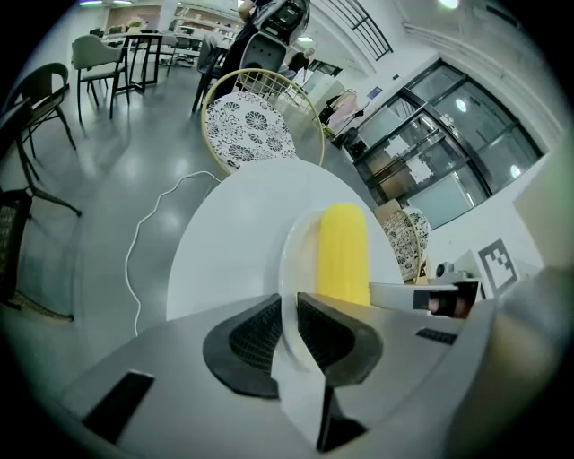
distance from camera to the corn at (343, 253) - 12.7 centimetres.
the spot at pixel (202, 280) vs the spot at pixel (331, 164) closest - The spot at pixel (202, 280).
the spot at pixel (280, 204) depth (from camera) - 16.2 centimetres.
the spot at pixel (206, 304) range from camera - 7.9 centimetres.
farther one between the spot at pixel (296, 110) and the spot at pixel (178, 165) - The spot at pixel (296, 110).
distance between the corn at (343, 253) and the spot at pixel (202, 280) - 12.5 centimetres.
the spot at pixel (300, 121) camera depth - 298.2 centimetres.
